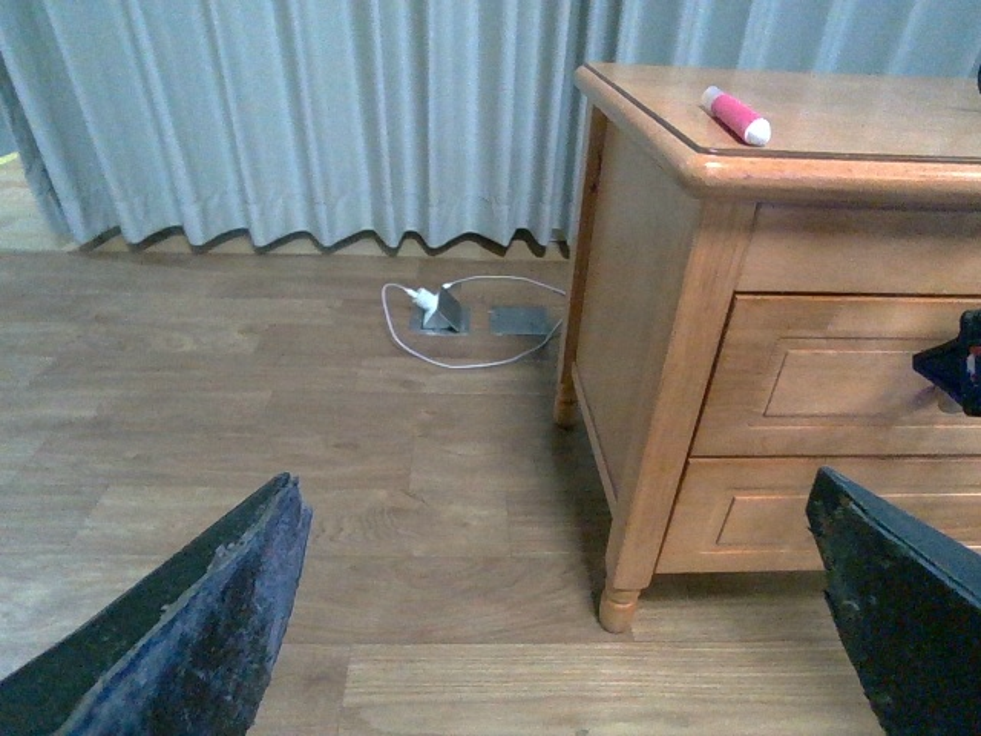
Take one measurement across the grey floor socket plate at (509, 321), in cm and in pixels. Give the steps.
Physical size ≈ 11.5 cm
Edge pixels: (491, 321), (547, 321)
Apparent size = 547 − 491 = 56 px
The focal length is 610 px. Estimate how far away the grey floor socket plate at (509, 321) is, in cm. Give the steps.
Depth = focal length × physical size ÷ apparent size = 610 × 11.5 ÷ 56 = 125.3 cm
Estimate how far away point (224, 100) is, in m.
1.288
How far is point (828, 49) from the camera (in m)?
1.262
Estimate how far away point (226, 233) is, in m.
1.483
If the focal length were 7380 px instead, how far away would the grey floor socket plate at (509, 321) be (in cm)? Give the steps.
Depth = focal length × physical size ÷ apparent size = 7380 × 11.5 ÷ 56 = 1515.5 cm
